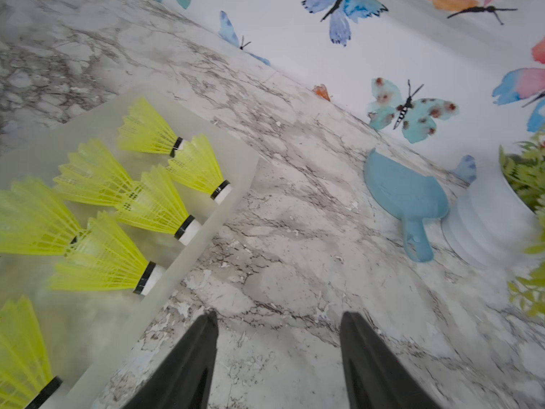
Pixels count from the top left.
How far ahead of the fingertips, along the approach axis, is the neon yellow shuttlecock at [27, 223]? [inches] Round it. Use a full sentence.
The approach depth from the fingertips to the neon yellow shuttlecock at [27, 223] is about 3 inches.
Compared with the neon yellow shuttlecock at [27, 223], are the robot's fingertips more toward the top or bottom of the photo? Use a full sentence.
The robot's fingertips are nearer the bottom of the photo than the neon yellow shuttlecock at [27, 223].
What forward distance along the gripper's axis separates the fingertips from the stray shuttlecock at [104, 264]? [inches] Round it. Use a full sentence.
Depth-wise, along the approach, the stray shuttlecock at [104, 264] lies in front of the fingers by 3 inches.
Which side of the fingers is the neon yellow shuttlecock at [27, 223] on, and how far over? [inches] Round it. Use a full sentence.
The lateral offset of the neon yellow shuttlecock at [27, 223] from the gripper fingertips is 7 inches left.
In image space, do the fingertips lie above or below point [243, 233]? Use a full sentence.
In the photo, the fingertips are below point [243, 233].
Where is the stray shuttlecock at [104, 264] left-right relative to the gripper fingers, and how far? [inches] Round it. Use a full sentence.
Measured sideways from the fingers, the position of the stray shuttlecock at [104, 264] is 5 inches left.
